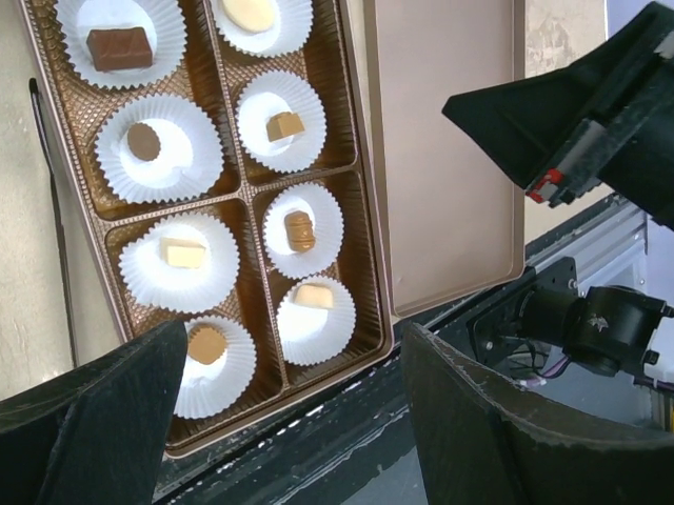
- Sideways distance, fingertips to the lid at [447, 44]? (in cm)
- 13.7 cm right.
- Distance the end effector must still advance to draw even with the brown box at [434, 199]? (in cm)
- 27.0 cm.
- depth from camera for the chocolate at [117, 46]
(in cm)
- 27.7 cm.
- Work out how far left or right the brown box at [434, 199] is from the claw. (in cm)
- 12.9 cm right.
- Relative to my fingertips, how far to the side is the chocolate at [117, 46]? (in cm)
- 11.4 cm left.
